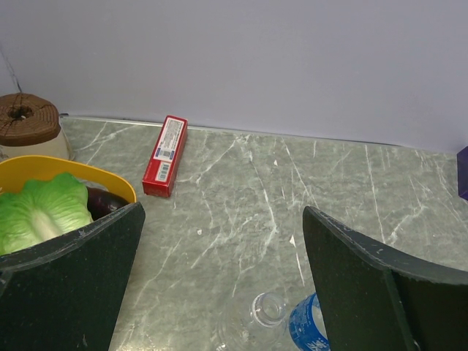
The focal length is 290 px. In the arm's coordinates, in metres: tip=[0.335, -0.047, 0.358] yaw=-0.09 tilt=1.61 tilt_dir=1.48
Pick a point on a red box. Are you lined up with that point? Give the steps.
Red box: at (159, 175)
Going straight down, the gripper lands at: (179, 347)
Gap right in the image ≈ -0.074 m
Gap up in the image ≈ 0.266 m
Image right, in the arm's axes = (cos(yaw), sin(yaw)) = (cos(-0.09), sin(-0.09)) = (0.996, -0.090)
Image up, in the arm's axes = (-sin(yaw), cos(yaw)) = (0.090, 0.996)
Move = gap right × image right + gap up × image up = -0.074 × (0.996, -0.090) + 0.266 × (0.090, 0.996) = (-0.050, 0.272) m
Target = tip + move = (0.335, -0.047) + (-0.050, 0.272) = (0.285, 0.225) m
Length of the move = √((-0.050)² + 0.272²) = 0.277 m
Lined up (within 0.02 m)? 0.277 ≥ 0.02, so no
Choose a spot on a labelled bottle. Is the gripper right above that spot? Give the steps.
Labelled bottle: at (308, 332)
Going straight down, the gripper lands at: (179, 347)
Gap right in the image ≈ 0.136 m
Gap up in the image ≈ -0.004 m
Image right, in the arm's axes = (cos(yaw), sin(yaw)) = (cos(-0.09), sin(-0.09)) = (0.996, -0.090)
Image up, in the arm's axes = (-sin(yaw), cos(yaw)) = (0.090, 0.996)
Move = gap right × image right + gap up × image up = 0.136 × (0.996, -0.090) + (-0.004) × (0.090, 0.996) = (0.135, -0.016) m
Target = tip + move = (0.335, -0.047) + (0.135, -0.016) = (0.470, -0.063) m
Length of the move = √(0.135² + (-0.016)²) = 0.136 m
Lined up (within 0.02 m)? 0.136 ≥ 0.02, so no
